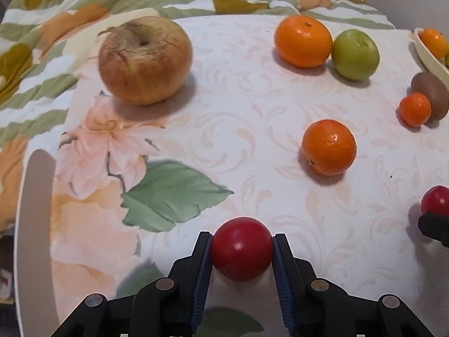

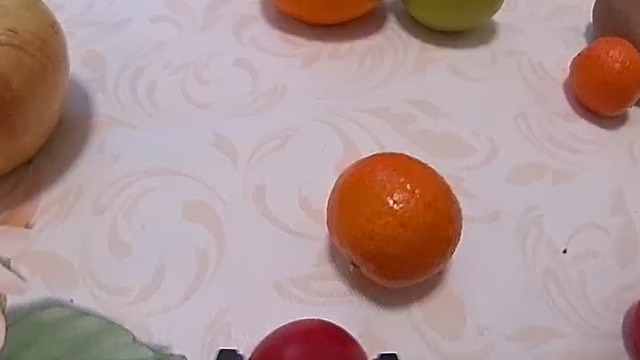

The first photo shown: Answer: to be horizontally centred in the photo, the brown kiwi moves left.
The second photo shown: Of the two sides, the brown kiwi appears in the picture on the right.
